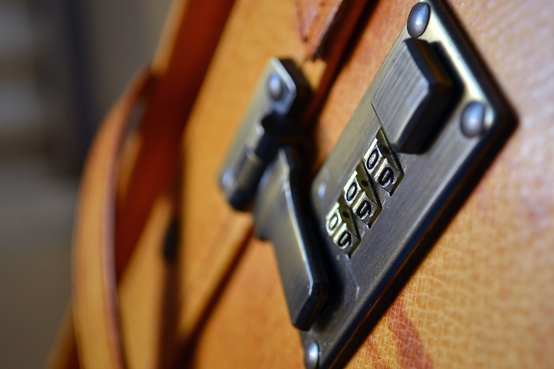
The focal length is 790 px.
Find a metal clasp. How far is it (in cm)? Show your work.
Pixel: (278, 187)
Edges: (269, 63), (299, 328)
Apparent size = √((299 − 269)² + (328 − 63)²) = 267 px
Actual size ≈ 4.2 cm
Distance = focal length × actual size / apparent size = 790 × 4.2 / 267 = 12.4 cm
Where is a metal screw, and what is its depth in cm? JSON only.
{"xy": [473, 119], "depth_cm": 8.8}
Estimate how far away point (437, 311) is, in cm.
9.4
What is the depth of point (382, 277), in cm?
9.8
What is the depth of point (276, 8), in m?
0.134
